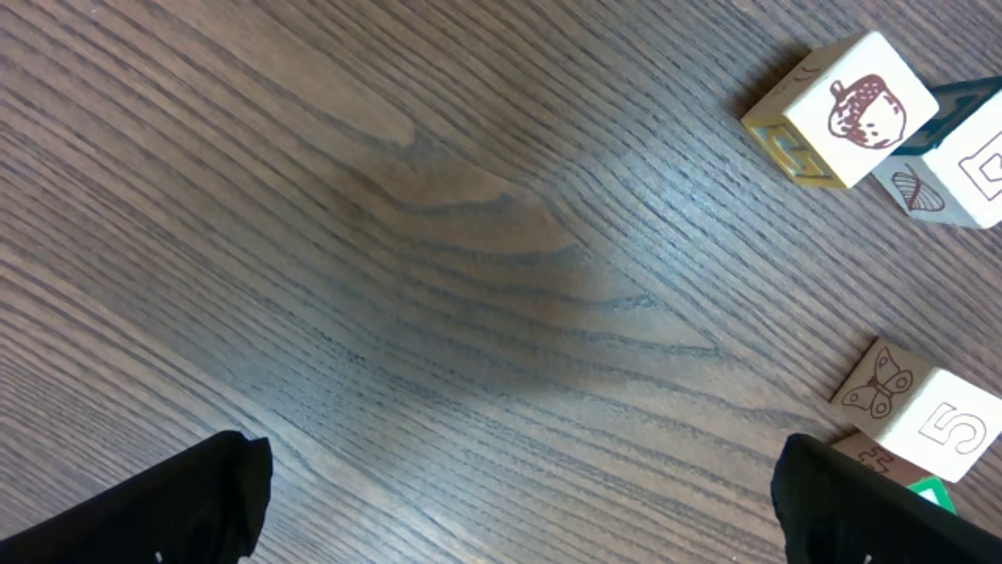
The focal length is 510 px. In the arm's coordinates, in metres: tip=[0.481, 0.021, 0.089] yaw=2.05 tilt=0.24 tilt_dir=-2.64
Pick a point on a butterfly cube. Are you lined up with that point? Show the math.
Butterfly cube: at (927, 414)
Going straight down, the gripper lands at: (503, 321)
Offset right in the image ≈ 0.134 m
Offset up in the image ≈ -0.020 m
Image right, in the arm's axes = (cos(yaw), sin(yaw)) = (cos(2.05), sin(2.05)) = (-0.461, 0.887)
Image up, in the arm's axes = (-sin(yaw), cos(yaw)) = (-0.887, -0.461)
Move = offset right × image right + offset up × image up = 0.134 × (-0.461, 0.887) + (-0.020) × (-0.887, -0.461) = (-0.044, 0.128) m
Goal = tip + move = (0.481, 0.021) + (-0.044, 0.128) = (0.437, 0.149) m
Length of the move = √((-0.044)² + 0.128²) = 0.135 m
Lined up (within 0.02 m)? 0.135 ≥ 0.02, so no
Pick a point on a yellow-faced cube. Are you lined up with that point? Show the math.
Yellow-faced cube: at (850, 104)
Going straight down, the gripper lands at: (503, 321)
Offset right in the image ≈ 0.094 m
Offset up in the image ≈ 0.073 m
Image right, in the arm's axes = (cos(yaw), sin(yaw)) = (cos(2.05), sin(2.05)) = (-0.461, 0.887)
Image up, in the arm's axes = (-sin(yaw), cos(yaw)) = (-0.887, -0.461)
Move = offset right × image right + offset up × image up = 0.094 × (-0.461, 0.887) + 0.073 × (-0.887, -0.461) = (-0.108, 0.050) m
Goal = tip + move = (0.481, 0.021) + (-0.108, 0.050) = (0.373, 0.071) m
Length of the move = √((-0.108)² + 0.050²) = 0.119 m
Lined up (within 0.02 m)? 0.119 ≥ 0.02, so no
